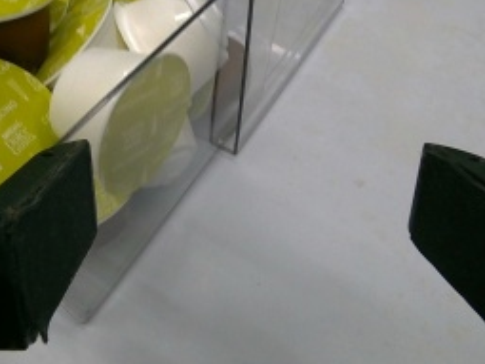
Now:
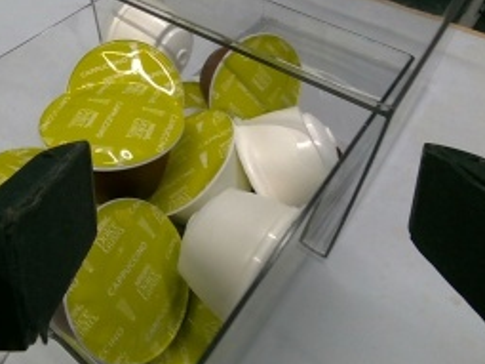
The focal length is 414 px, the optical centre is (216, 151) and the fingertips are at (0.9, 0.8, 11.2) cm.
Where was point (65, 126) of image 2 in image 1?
out of view
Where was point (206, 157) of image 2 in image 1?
[83, 28]
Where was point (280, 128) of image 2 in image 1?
out of view
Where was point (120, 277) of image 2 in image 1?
out of view
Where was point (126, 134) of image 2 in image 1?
out of view
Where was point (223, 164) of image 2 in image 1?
[96, 29]
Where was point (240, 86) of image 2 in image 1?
out of view
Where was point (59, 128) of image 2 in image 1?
out of view
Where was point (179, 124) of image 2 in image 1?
out of view
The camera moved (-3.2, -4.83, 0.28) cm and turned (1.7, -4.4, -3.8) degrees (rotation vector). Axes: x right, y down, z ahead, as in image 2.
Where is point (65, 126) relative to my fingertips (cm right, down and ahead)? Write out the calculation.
In image 1: out of view, so can't triangulate
Depth by eye ~ 15.0 cm
Right of the camera = (x - centre x) * depth / focal length = (65 - 216) * 15.0 / 414 = -5.5 cm
Down from the camera = (y - centre y) * depth / focal length = (126 - 151) * 15.0 / 414 = -0.9 cm
Offset = (right, down, depth) - fingertips = (-5.5, -0.9, 15.0) - (0.9, 0.8, 11.2) = (-6.4, -1.7, 3.8) cm
If I closed now, would that point be between the fingertips? no
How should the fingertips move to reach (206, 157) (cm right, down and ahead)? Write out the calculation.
In image 1: (83, 28)
Lens distortion: small
Without the rotation = (83, 28) rotated by (-1.7, 4.4, 3.8) degrees = (126, 36)
Shift in y = 36 - 157 = -121 px
Pixels from centre = 36 - 151 = -115 px
Depth = (focal length * move down - pixels from centre * move ahead) / shift = (414 * (-4.83) - (-115) * 0.28) / (-121) = (-1999.62 - (-32.2)) / (-121) = -1967.42 / (-121) = 16.3 cm
Right of the camera = (x - centre x) * depth / focal length = (206 - 216) * 16.3 / 414 = -0.4 cm
Down from the camera = (y - centre y) * depth / focal length = (157 - 151) * 16.3 / 414 = 0.2 cm
Offset = (right, down, depth) - fingertips = (-0.4, 0.2, 16.3) - (0.9, 0.8, 11.2) = (-1.3, -0.6, 5.1) cm
If I closed now, would that point be between the fingertips? no
